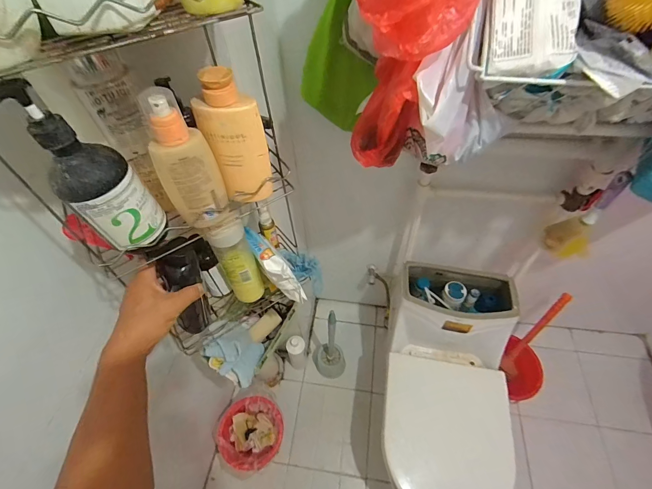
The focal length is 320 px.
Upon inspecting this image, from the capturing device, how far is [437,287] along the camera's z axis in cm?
108.0

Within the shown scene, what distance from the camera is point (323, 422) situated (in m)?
1.365

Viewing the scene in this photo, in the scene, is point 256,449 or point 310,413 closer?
point 256,449

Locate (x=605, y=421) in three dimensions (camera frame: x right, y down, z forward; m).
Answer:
(1.189, 0.753, 1.355)

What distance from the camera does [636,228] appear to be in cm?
129.8

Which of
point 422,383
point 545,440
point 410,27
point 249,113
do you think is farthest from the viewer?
point 545,440

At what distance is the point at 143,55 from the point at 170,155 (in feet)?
0.765

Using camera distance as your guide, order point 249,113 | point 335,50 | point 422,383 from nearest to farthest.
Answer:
1. point 249,113
2. point 335,50
3. point 422,383

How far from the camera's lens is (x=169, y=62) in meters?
0.479

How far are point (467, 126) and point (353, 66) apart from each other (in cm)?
29.5

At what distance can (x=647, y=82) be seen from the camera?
1.142ft

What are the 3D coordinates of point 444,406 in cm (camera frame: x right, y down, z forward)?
(36.3, 49.7, 97.9)

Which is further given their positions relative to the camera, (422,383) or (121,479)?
(422,383)

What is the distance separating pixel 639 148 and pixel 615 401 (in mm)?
1252

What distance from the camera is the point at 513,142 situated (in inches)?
30.47

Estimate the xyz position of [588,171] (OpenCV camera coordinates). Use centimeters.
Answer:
(65.0, -18.1, 79.0)

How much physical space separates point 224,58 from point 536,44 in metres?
0.394

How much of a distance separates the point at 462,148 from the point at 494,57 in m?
0.130

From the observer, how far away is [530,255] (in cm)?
113.0

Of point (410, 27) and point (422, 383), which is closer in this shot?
point (410, 27)

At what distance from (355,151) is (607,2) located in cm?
32.9

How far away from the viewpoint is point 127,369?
1.186ft

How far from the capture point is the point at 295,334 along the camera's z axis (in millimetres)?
1332
